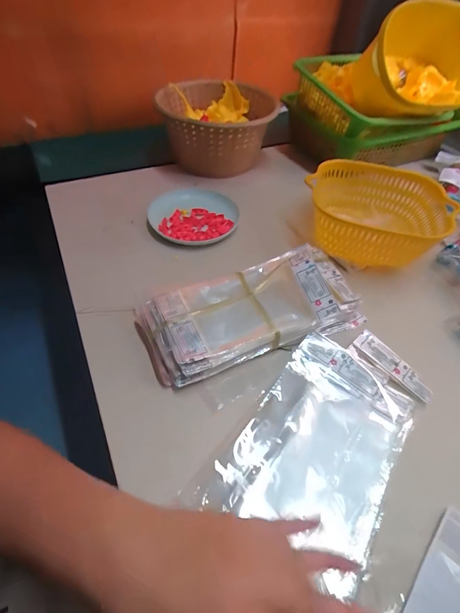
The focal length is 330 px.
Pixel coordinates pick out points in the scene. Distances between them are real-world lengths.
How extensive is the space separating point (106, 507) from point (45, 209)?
105.3cm

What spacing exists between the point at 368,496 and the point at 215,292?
26.2 cm

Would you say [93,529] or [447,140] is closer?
[93,529]

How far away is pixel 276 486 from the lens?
0.30 meters

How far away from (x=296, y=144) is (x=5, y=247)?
1094 mm

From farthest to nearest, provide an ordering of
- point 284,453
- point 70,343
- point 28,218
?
point 70,343
point 28,218
point 284,453

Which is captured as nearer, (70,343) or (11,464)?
(11,464)

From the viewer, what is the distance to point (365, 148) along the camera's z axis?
0.59 m

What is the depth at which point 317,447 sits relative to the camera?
323 mm

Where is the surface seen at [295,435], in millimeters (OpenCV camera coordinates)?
(66, 130, 328)

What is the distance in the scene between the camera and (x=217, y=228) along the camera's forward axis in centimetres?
51.5

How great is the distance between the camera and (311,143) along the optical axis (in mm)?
777

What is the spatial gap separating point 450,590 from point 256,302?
0.999 ft

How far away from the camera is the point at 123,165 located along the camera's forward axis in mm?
757

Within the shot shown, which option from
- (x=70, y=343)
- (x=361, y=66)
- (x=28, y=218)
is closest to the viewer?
(x=361, y=66)

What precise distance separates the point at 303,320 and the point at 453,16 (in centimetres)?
52.8

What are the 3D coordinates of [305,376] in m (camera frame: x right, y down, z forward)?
(0.085, 0.078, 0.367)

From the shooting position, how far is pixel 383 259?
1.516ft

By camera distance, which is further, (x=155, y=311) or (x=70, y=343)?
(x=70, y=343)

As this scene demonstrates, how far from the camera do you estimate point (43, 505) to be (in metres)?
0.22

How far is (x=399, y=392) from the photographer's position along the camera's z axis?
1.174ft

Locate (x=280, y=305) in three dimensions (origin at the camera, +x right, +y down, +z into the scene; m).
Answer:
(0.061, -0.002, 0.396)

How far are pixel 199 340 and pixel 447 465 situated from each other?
0.36 m
